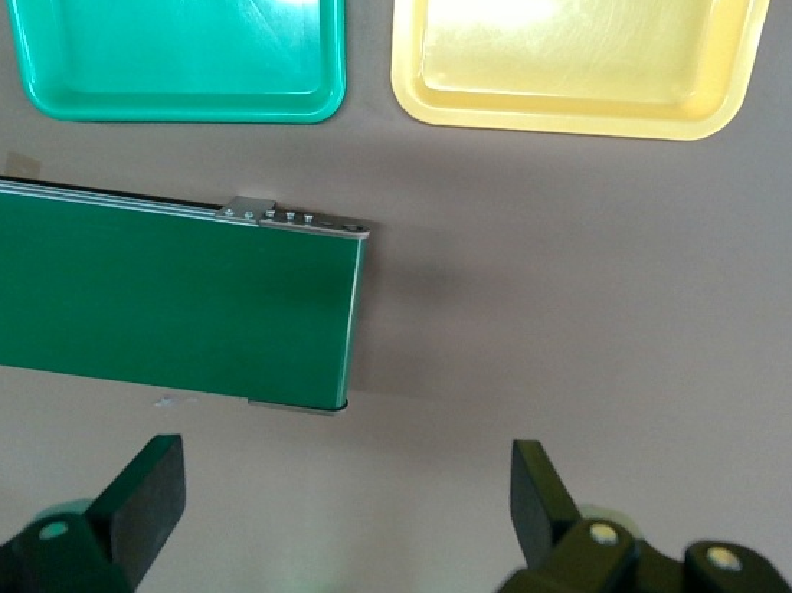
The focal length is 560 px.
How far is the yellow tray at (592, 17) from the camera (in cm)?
40.6
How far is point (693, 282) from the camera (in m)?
0.490
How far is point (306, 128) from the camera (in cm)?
46.0
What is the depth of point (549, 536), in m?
0.115
